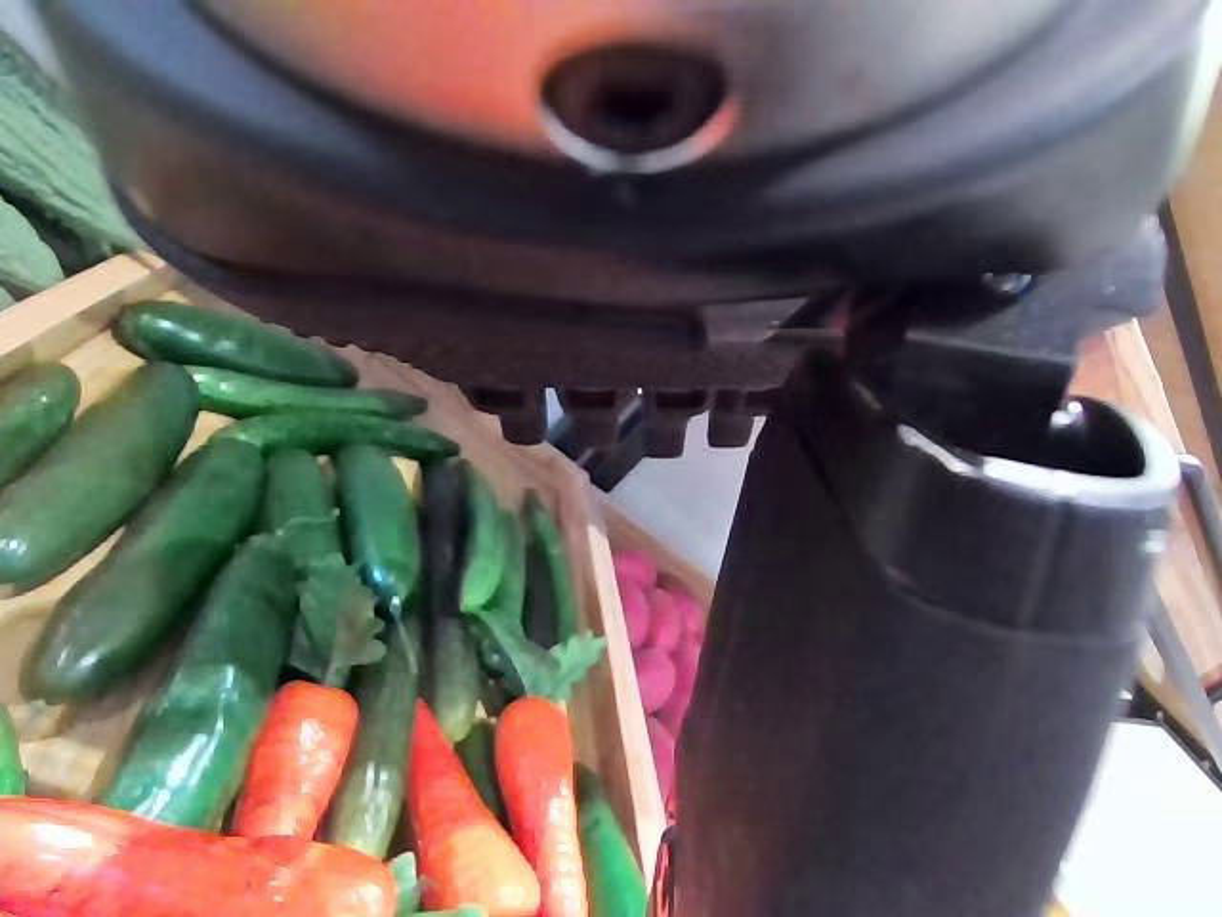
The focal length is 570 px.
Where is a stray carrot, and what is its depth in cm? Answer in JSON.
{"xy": [531, 726], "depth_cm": 33.6}
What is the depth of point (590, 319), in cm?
6.4
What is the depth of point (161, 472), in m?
0.30
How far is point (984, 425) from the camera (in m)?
0.06
